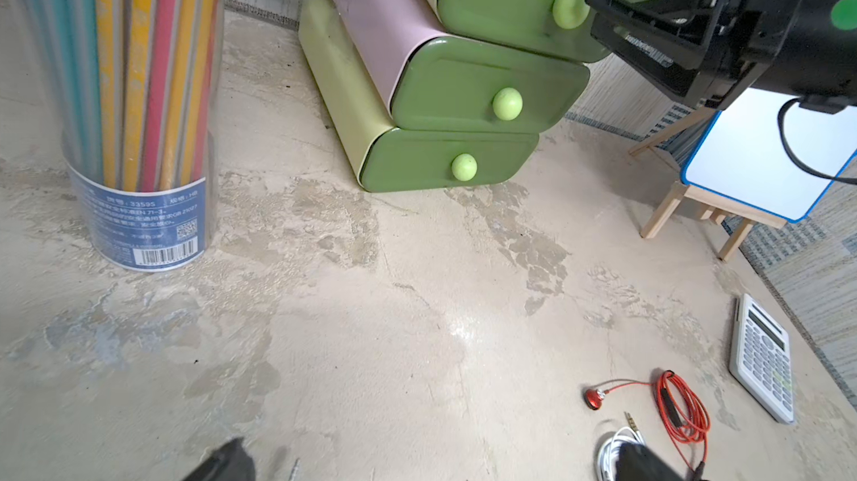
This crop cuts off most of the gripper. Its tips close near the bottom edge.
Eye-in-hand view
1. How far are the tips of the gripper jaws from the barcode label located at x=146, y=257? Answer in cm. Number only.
21.6
